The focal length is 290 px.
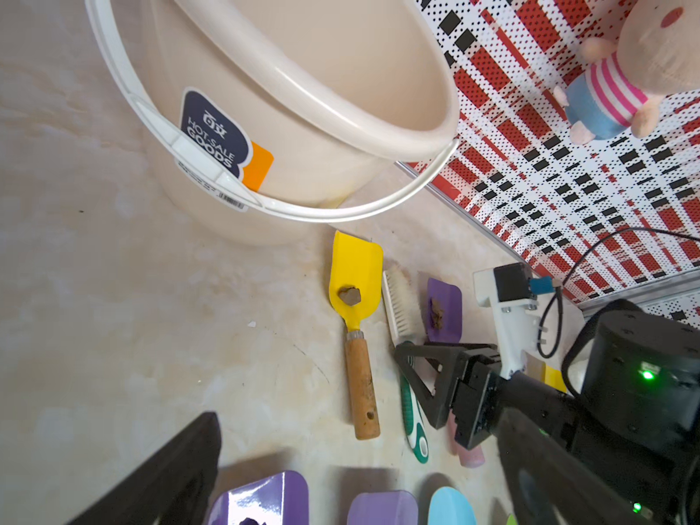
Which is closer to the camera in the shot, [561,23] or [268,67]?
[268,67]

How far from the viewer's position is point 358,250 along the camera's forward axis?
342 mm

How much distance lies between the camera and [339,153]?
15.2cm

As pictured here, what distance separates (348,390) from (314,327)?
6.6cm

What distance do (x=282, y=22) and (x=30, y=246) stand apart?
24.4 centimetres

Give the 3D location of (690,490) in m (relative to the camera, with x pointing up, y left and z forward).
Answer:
(-0.120, -0.191, 0.160)

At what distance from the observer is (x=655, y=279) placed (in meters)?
0.68

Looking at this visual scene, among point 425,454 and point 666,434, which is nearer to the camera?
point 666,434

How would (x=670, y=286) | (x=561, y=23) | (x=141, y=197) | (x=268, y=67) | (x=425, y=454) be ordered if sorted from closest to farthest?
1. (x=268, y=67)
2. (x=141, y=197)
3. (x=425, y=454)
4. (x=561, y=23)
5. (x=670, y=286)

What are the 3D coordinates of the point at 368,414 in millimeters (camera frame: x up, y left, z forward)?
(-125, -17, 260)

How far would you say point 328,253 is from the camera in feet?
1.11

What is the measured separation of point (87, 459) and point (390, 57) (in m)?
0.34

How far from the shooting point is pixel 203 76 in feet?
0.46

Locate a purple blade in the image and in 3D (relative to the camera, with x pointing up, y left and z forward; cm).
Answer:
[261,495], at (-14.7, 5.9, 20.2)

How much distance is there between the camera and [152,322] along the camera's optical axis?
217mm

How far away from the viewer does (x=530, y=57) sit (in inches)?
15.48

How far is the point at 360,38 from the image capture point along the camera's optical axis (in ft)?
0.86

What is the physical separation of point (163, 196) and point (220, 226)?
0.06m
